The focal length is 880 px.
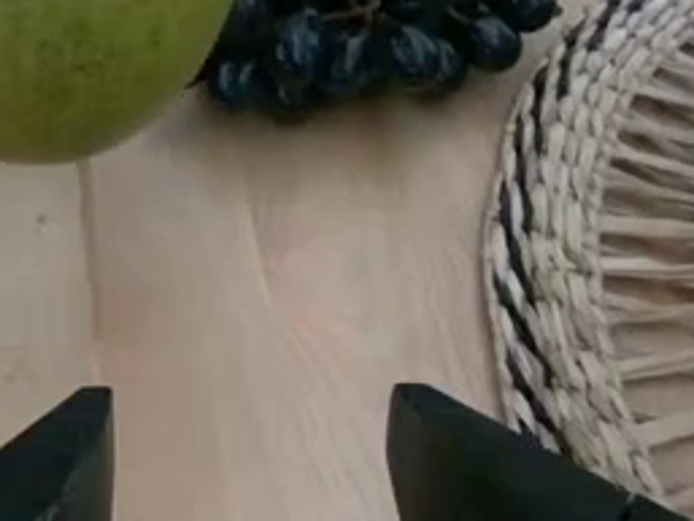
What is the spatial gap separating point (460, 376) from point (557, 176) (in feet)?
0.240

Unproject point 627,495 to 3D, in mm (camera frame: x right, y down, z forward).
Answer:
(23, 20, 80)

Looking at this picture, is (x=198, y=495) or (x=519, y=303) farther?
(x=519, y=303)

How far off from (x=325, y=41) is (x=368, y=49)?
0.014 m

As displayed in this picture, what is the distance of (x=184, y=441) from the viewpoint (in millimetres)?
213

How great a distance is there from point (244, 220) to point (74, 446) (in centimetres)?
17.5

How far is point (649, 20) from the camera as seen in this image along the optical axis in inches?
12.45

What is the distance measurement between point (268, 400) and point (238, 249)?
4.8 centimetres

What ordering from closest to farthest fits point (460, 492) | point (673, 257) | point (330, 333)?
point (460, 492) < point (330, 333) < point (673, 257)

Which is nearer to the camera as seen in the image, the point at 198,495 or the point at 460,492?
the point at 460,492

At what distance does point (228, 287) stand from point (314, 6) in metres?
0.086

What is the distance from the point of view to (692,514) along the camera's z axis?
21.9 centimetres

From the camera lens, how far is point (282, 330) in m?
0.235

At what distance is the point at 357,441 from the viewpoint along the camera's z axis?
0.721 feet

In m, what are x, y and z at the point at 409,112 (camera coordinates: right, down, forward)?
(0.018, -0.047, 0.286)

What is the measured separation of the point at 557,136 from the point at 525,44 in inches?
1.73

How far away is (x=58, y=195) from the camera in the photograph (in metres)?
0.250

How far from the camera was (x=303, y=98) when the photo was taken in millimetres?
263

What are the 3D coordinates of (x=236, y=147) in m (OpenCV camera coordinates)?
(-0.035, -0.035, 0.270)

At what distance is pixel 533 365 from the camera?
0.233 meters

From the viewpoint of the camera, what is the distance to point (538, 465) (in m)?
0.086

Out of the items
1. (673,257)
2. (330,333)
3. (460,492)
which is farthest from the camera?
(673,257)
